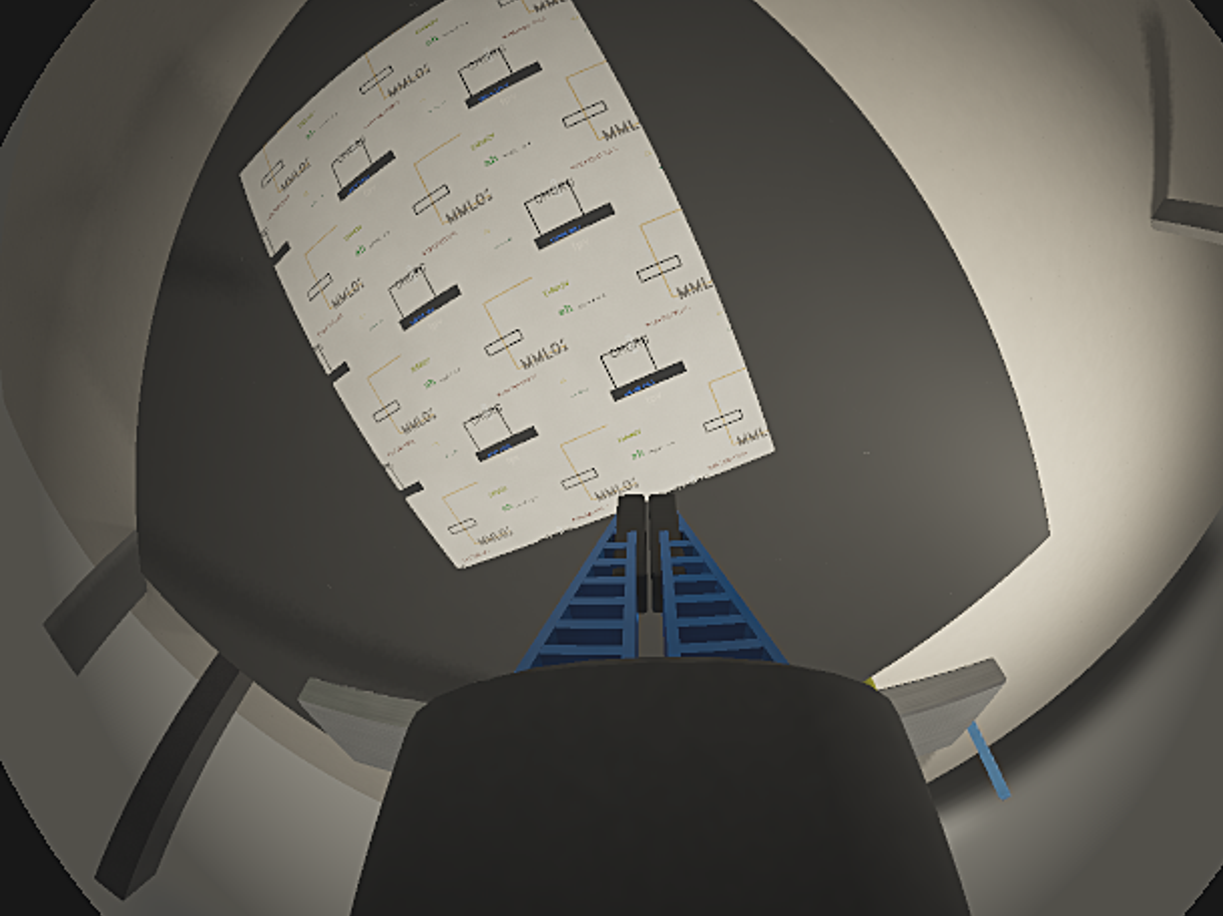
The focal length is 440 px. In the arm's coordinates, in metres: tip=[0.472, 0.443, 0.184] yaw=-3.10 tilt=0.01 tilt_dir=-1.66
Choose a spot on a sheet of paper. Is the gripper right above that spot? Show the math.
Sheet of paper: pixel (503, 274)
Spot straight below the gripper: (643, 390)
Offset right in the picture ≈ -0.064 m
Offset up in the picture ≈ 0.062 m
Picture right, in the arm's axes = (cos(yaw), sin(yaw)) = (cos(-3.10), sin(-3.10)) = (-0.999, -0.042)
Picture up, in the arm's axes = (-sin(yaw), cos(yaw)) = (0.042, -0.999)
Move = offset right * picture right + offset up * picture up = -0.064 * (-0.999, -0.042) + 0.062 * (0.042, -0.999) = (0.067, -0.059) m
Target = tip + move = (0.472, 0.443) + (0.067, -0.059) = (0.539, 0.384) m
Length of the move = sqrt(0.067^2 + (-0.059)^2) = 0.089 m
Lined up (within 0.02 m)? 0.089 >= 0.02, so no
